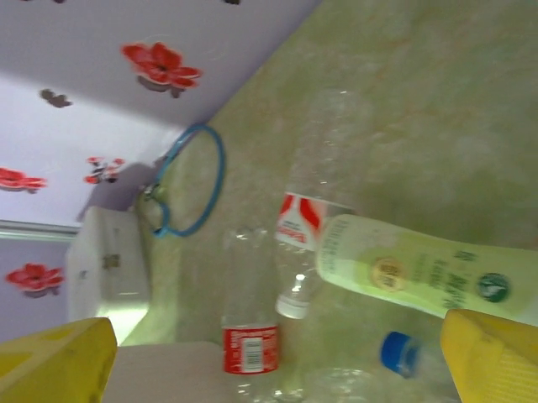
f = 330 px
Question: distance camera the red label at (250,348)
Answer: The red label at (250,348) sits about 34.3 centimetres away.

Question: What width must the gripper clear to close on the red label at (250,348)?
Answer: Close to 5.8 centimetres.

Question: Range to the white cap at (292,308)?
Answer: 32.3 centimetres, roughly.

